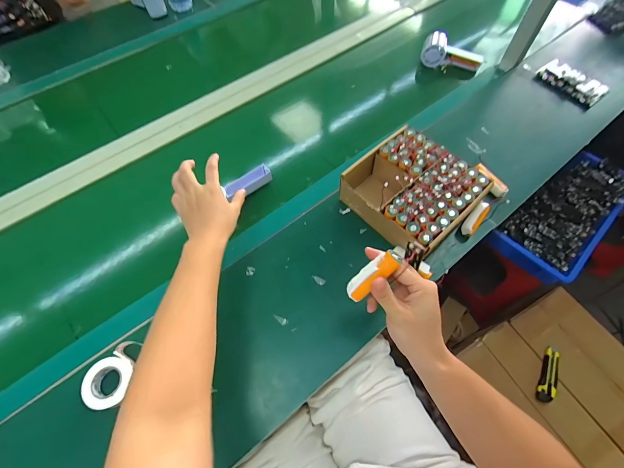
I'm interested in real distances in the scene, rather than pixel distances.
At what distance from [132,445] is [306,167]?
0.533m

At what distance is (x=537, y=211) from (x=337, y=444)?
2.564 feet

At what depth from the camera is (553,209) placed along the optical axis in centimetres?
83.2

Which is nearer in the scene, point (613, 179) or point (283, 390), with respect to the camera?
point (283, 390)

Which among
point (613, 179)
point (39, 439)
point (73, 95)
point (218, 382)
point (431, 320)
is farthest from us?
point (73, 95)

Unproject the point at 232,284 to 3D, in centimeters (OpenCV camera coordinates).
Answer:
(-13.5, 8.6, 52.3)

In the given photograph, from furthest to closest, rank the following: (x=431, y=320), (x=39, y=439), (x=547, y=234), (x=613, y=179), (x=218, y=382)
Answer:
(x=613, y=179)
(x=547, y=234)
(x=39, y=439)
(x=218, y=382)
(x=431, y=320)

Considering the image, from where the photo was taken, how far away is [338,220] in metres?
0.588

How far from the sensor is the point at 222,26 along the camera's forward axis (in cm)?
142.8

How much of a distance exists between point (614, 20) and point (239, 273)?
129.2cm

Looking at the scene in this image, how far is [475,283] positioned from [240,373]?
104.3 centimetres

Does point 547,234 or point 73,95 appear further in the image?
point 73,95

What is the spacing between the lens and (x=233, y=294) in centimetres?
51.4

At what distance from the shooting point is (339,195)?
0.599 metres

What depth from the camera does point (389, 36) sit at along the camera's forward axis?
875 millimetres

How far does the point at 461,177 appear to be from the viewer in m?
0.529

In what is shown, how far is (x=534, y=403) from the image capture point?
2.641 ft

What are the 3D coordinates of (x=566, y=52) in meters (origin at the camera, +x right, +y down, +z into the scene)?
(0.821, -0.585, 0.995)

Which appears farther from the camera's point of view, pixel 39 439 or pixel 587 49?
pixel 587 49

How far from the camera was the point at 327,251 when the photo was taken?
0.555 meters

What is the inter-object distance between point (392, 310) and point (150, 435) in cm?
25.6

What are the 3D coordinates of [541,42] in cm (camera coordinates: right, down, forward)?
(63.0, -52.7, 84.6)

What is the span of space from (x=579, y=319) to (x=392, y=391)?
29.95 inches
